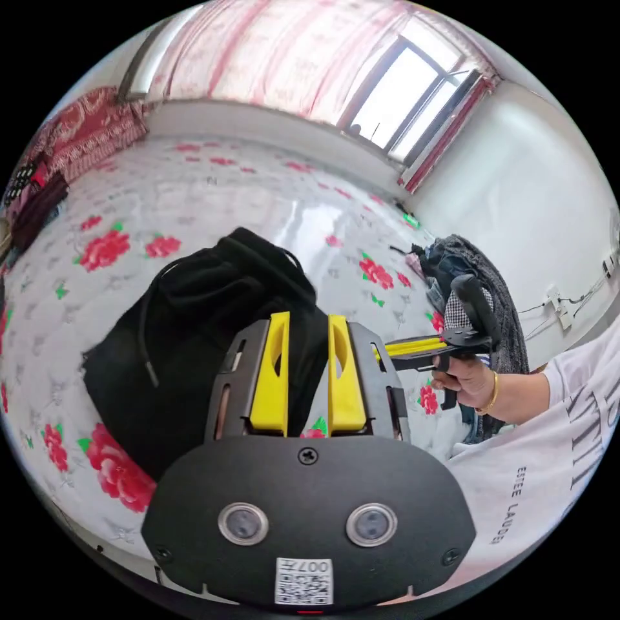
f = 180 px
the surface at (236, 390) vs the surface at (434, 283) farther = surface at (434, 283)
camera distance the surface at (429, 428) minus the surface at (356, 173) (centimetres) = -108.1
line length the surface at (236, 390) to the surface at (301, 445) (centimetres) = 3.7
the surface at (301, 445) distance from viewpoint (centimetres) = 4.8
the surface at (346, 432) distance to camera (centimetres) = 6.0
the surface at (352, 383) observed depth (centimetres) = 7.5
